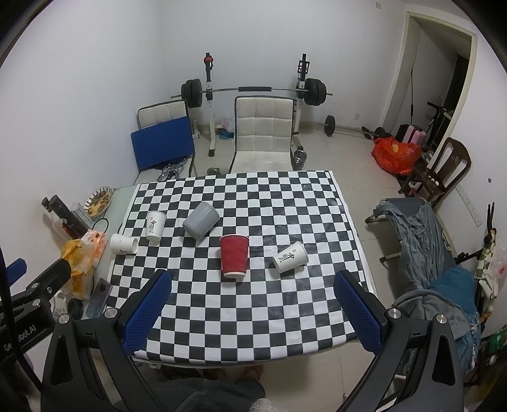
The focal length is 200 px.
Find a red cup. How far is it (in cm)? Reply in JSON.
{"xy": [233, 245], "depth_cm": 54.3}
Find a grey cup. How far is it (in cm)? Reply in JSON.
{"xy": [203, 218], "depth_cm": 60.5}
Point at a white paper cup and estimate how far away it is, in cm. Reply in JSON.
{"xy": [293, 256], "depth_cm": 54.1}
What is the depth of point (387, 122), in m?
2.323
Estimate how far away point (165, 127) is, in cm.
120.7
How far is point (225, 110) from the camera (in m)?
2.137
